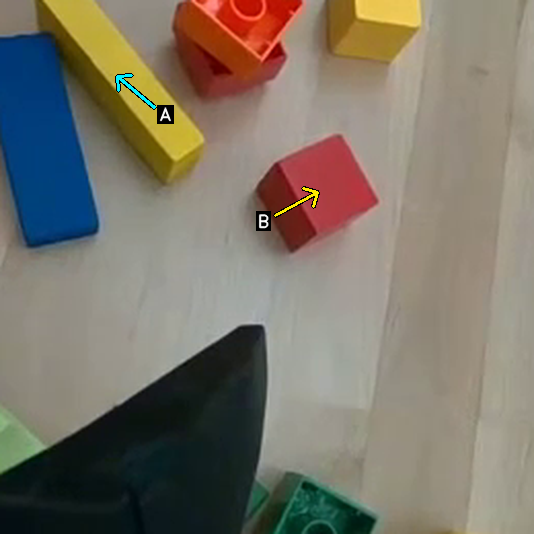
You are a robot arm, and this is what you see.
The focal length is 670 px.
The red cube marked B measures 40 mm across.
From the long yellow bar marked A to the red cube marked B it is 79 mm.
